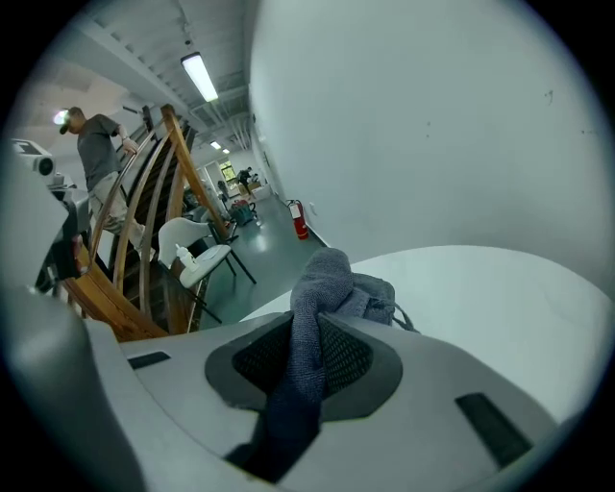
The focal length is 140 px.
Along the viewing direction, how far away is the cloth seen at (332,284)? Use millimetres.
About 121 mm from the camera.

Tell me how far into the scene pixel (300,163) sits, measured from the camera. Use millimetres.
It's roughly 1105 mm from the lens.

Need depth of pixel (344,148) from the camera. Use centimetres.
Roughly 52.2 cm.

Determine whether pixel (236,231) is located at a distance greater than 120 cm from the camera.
Yes

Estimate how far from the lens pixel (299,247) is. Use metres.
1.627 m from the camera.

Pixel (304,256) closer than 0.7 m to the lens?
No

